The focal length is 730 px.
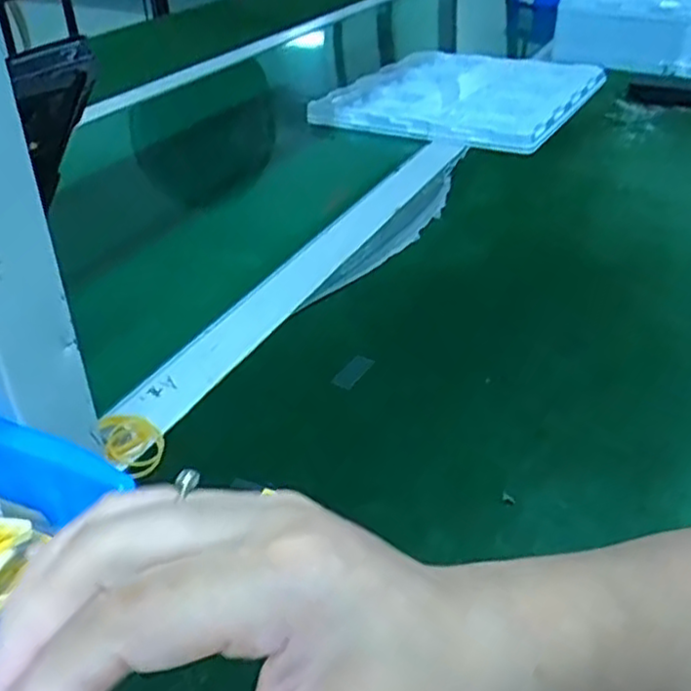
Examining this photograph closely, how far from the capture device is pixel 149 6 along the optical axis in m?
1.56

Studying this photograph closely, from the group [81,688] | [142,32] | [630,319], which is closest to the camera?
[81,688]

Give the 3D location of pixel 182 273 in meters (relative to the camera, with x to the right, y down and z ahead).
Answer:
(-0.487, -0.214, 2.185)

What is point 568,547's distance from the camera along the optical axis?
35.4 cm

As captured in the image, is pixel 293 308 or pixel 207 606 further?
pixel 293 308

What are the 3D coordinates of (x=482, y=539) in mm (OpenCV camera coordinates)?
(66, 93, 353)

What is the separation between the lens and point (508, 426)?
421mm

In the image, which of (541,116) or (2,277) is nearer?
(2,277)

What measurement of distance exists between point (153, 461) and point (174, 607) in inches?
10.34

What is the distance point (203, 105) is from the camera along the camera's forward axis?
1657mm

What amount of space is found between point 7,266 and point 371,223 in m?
0.40

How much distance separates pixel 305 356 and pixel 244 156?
4.755 feet

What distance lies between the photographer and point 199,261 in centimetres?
211.9

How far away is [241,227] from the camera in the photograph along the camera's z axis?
6.569 feet

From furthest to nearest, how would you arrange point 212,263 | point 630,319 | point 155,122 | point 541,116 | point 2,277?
1. point 212,263
2. point 155,122
3. point 541,116
4. point 630,319
5. point 2,277

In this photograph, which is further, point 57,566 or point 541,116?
point 541,116

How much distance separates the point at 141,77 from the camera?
6.139 ft

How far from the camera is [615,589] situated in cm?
21.8

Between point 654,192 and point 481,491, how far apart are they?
0.44m

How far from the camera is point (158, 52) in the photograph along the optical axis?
6.042 ft

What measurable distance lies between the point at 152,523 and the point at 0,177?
177 millimetres

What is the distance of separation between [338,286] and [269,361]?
105 millimetres

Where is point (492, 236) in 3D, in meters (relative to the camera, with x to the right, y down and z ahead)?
(0.120, -0.089, 0.597)
